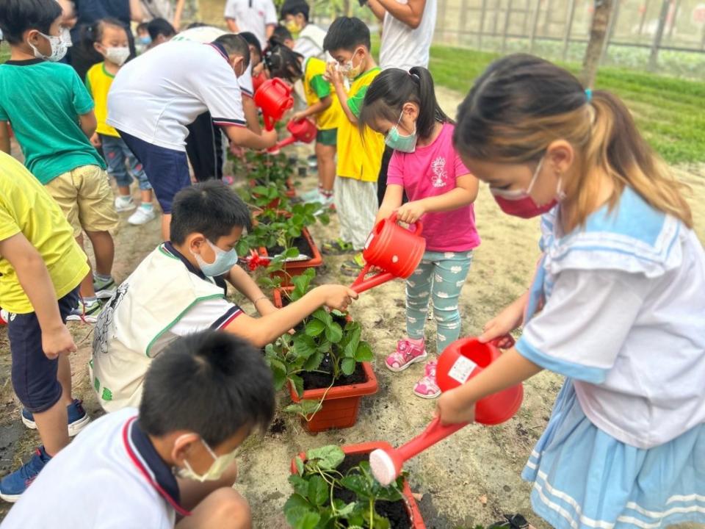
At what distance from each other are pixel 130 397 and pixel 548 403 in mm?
1777

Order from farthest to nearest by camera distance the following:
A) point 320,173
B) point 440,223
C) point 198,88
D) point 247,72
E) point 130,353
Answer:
point 320,173
point 247,72
point 198,88
point 440,223
point 130,353

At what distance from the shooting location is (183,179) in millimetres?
2834

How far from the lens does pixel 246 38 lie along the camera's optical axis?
3992 millimetres

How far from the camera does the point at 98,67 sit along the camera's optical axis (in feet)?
12.3

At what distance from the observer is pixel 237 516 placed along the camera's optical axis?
1.35 m

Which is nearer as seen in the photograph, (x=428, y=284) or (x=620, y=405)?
(x=620, y=405)

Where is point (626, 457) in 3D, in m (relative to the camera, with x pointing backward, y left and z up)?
(-1.16, -0.62, -0.44)

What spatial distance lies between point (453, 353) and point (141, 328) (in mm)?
995

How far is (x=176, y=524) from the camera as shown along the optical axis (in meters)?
1.34

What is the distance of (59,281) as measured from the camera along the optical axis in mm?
1731

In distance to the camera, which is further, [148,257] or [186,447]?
[148,257]

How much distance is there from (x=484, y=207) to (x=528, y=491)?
9.99ft

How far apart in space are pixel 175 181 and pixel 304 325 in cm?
121

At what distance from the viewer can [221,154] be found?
3488 mm

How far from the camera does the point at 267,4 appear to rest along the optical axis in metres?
5.54

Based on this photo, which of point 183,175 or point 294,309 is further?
point 183,175

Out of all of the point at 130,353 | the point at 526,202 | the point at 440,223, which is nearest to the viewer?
the point at 526,202

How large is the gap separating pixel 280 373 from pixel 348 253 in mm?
1816

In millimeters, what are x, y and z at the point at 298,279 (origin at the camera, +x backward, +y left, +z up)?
(-2201, 233, -65)

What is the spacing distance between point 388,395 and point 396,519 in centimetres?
81

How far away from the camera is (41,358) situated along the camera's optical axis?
5.65 ft

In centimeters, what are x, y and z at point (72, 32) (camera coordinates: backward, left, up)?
(-425, 234, 193)
